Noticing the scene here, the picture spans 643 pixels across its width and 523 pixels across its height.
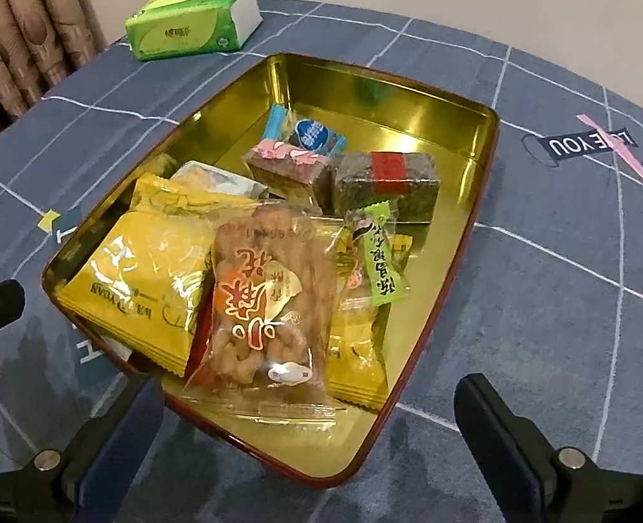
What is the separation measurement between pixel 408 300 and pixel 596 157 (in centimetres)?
23.2

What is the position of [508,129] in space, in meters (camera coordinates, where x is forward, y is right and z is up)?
(0.283, 0.156, 0.110)

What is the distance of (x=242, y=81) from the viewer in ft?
0.82

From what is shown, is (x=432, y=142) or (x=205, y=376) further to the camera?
(x=432, y=142)

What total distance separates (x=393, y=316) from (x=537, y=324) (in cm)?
8.4

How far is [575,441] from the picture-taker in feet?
0.50

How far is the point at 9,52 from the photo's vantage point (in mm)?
527

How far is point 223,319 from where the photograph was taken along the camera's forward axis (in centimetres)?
14.1

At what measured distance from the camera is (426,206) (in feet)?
0.71

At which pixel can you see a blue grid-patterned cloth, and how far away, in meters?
[595, 321], 0.189 meters

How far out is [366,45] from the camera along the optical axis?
0.36 m

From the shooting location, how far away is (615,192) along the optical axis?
245mm

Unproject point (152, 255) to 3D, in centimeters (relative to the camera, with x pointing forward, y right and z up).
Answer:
(16.5, -7.7, 0.3)

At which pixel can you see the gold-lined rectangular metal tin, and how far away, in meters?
(462, 195), 0.242 meters

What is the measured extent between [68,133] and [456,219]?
36.1 centimetres

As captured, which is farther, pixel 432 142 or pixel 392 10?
pixel 392 10

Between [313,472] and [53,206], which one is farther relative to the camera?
[53,206]

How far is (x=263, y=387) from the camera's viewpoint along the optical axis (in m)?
0.13

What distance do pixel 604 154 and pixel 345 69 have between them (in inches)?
9.44
